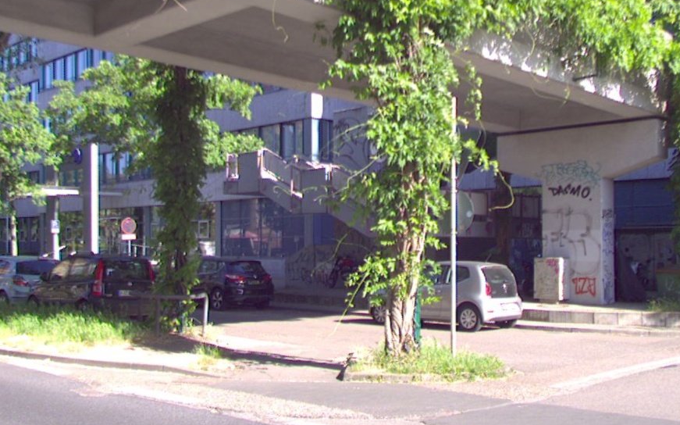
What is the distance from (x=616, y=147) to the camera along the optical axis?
1870 cm

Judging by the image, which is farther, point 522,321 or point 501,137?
point 501,137

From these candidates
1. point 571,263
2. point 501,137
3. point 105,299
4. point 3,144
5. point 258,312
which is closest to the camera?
point 105,299

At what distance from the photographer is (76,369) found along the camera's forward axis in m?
10.7

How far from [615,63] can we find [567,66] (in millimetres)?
2233

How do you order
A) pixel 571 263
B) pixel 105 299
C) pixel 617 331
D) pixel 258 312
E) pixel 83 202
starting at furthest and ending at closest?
pixel 83 202
pixel 258 312
pixel 571 263
pixel 617 331
pixel 105 299

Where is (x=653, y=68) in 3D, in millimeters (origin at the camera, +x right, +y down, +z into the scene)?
(6458, -2881, 16164)

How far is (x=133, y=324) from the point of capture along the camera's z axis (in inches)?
566

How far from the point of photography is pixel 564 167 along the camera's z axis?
19.6 metres

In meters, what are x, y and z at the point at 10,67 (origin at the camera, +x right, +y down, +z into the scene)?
(-7.16, -3.05, 16.98)

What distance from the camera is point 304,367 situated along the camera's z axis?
1109 cm

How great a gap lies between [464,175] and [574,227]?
9.75 m

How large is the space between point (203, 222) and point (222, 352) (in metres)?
2.56

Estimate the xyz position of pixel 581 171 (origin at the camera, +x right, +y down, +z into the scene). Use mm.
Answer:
(5939, -968, 19279)

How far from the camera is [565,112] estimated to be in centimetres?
1963

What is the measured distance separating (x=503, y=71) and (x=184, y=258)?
21.5 feet

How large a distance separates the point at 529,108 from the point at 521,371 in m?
10.8

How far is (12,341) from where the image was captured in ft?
41.0

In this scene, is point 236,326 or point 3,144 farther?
point 3,144

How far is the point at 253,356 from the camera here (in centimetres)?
1238

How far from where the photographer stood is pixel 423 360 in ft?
33.3

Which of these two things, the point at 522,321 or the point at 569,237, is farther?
the point at 569,237

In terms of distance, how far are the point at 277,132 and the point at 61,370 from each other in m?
31.1
